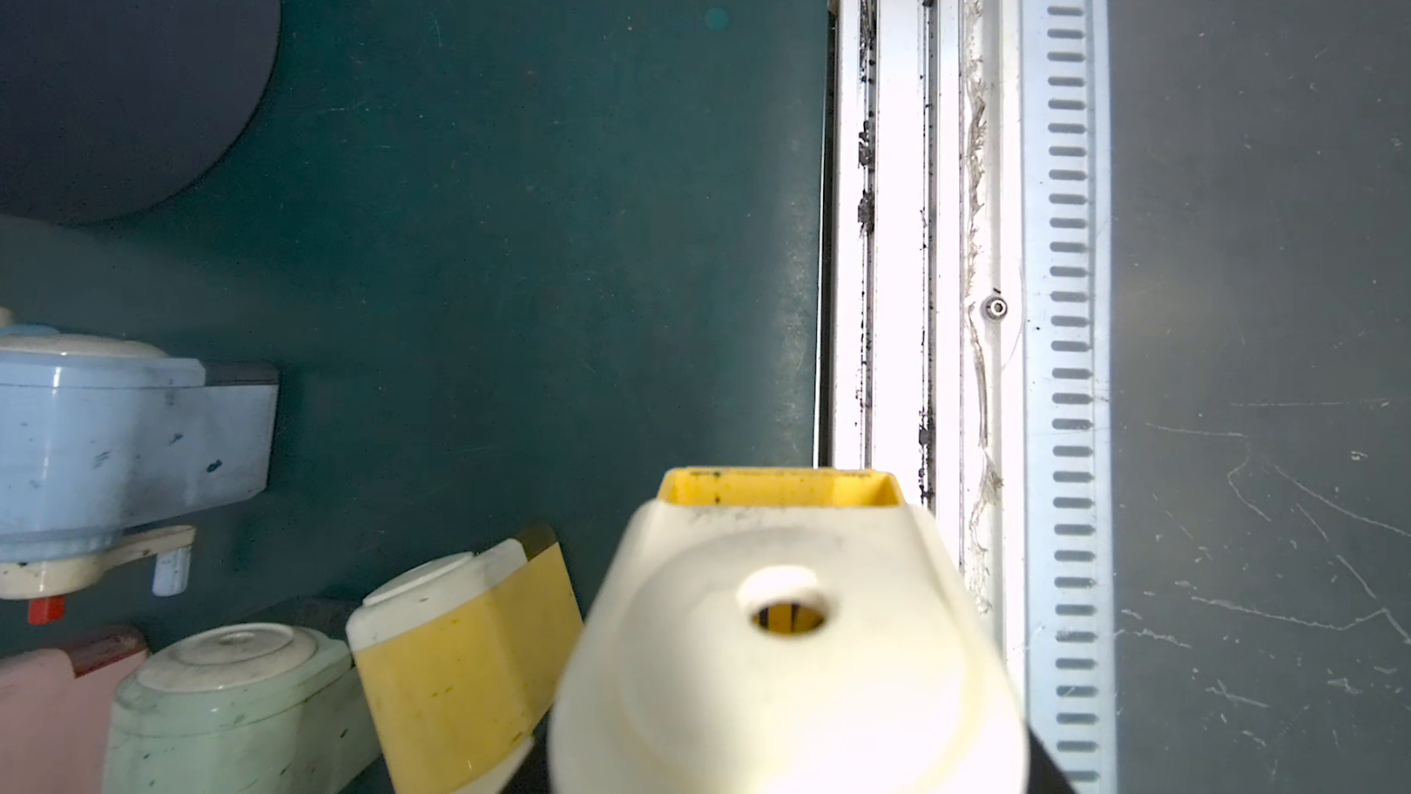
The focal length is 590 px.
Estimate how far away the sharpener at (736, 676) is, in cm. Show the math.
Physical size ≈ 4.7 cm
Edge pixels: (563, 676), (1009, 676)
Size in the image = 1009 - 563 = 446 px
Distance from the camera = focal length * physical size / size in the image = 590 * 4.7 / 446 = 6.2 cm
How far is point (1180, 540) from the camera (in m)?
0.26
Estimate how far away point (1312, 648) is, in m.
0.26
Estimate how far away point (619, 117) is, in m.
0.29
